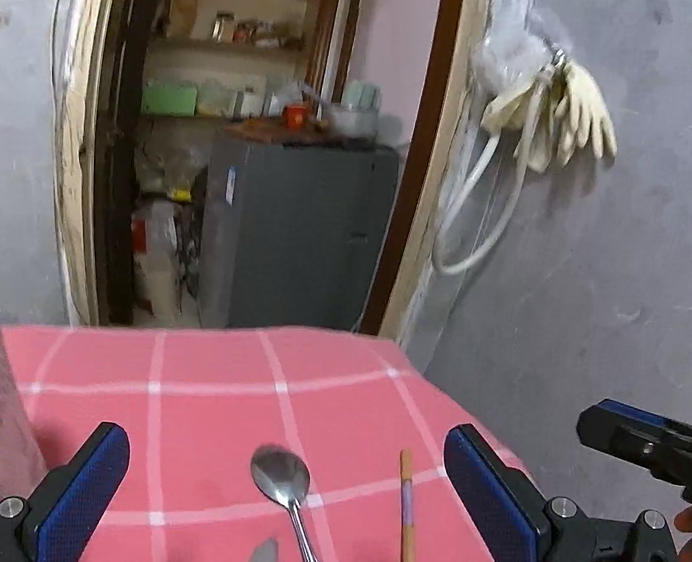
Give me the range from the camera to the grey fridge. [millimetres] Roughly is fine. Format: JSON Answer: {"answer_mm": 1096}
Locate the hose with one point. Format: JSON Answer: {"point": [526, 150]}
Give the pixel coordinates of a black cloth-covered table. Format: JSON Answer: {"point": null}
